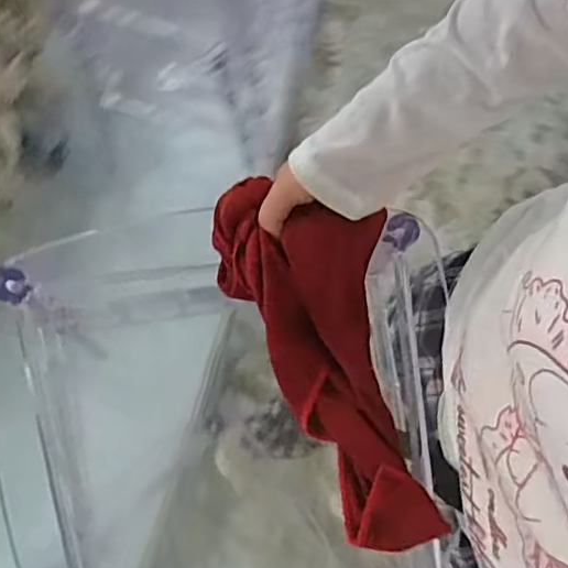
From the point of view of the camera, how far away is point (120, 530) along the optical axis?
3.950 feet

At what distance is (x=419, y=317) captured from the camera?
0.597m

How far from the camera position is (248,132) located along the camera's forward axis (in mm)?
1206

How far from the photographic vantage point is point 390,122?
416 millimetres

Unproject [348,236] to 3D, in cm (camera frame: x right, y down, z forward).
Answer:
(4.8, -3.6, 46.0)

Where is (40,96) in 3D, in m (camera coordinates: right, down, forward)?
(-0.552, -0.425, 1.387)

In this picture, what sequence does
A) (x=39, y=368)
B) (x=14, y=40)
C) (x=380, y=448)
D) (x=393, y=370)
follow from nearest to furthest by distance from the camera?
(x=380, y=448), (x=393, y=370), (x=39, y=368), (x=14, y=40)

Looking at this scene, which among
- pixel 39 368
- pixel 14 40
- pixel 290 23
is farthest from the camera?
pixel 14 40

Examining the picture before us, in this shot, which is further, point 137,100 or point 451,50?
point 137,100

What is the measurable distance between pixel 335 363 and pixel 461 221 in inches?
48.77

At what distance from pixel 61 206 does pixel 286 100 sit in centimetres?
66.8

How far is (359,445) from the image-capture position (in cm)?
47.0

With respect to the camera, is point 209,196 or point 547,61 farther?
point 209,196

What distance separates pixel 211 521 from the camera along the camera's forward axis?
4.079 feet

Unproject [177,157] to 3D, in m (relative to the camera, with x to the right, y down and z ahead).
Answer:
(-0.264, -0.314, 1.528)

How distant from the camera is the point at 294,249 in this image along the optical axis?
0.464 m

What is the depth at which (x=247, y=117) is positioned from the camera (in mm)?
1159

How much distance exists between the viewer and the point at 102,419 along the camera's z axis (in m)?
1.165

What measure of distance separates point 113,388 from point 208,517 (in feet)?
1.089

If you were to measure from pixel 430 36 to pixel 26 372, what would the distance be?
96.2 cm

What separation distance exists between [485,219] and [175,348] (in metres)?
0.899

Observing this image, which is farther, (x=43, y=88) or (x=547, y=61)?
(x=43, y=88)

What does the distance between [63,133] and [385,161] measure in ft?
3.837
